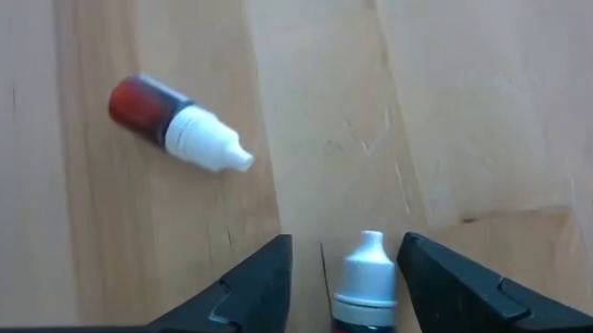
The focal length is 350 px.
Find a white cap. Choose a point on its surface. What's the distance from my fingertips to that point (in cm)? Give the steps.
Where the fingertips would meet: pixel (358, 254), depth ≈ 10.9 cm
White cap: pixel (201, 140), depth ≈ 9.5 cm
Ahead = object depth − fingertip depth = 9.5 − 10.9 = -1.4 cm
Right of the fingertips ≈ -4.4 cm
Down from the fingertips ≈ -3.3 cm
Straight-line distance = √(ahead² + right² + down²) = √((-1.4)² + (-4.4)² + (-3.3)²) = 5.7 cm
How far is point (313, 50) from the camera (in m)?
0.109
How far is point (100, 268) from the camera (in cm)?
10.2
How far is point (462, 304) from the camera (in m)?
0.074
